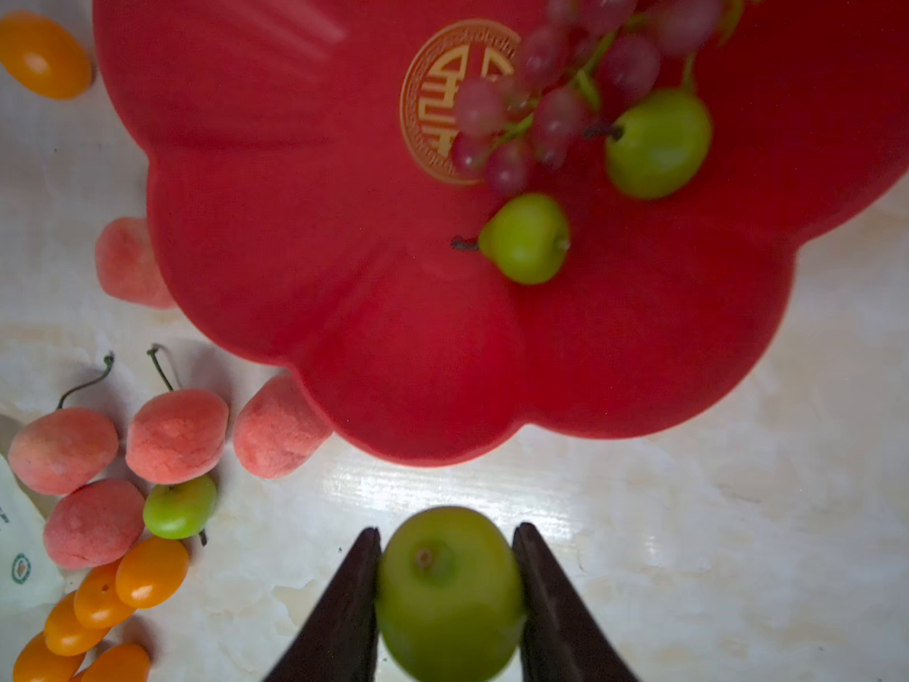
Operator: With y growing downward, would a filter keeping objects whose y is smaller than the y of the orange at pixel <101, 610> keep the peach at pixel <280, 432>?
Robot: yes
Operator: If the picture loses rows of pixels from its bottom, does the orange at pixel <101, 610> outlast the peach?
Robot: no
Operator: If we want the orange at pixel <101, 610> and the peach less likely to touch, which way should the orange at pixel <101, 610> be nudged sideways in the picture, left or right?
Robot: left
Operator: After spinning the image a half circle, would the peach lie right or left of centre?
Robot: right
